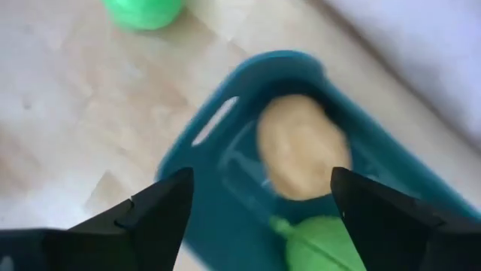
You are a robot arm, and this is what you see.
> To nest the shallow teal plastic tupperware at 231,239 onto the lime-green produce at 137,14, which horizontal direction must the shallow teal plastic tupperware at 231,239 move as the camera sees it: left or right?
Left.
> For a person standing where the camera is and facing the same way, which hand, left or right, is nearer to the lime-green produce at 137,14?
Left.
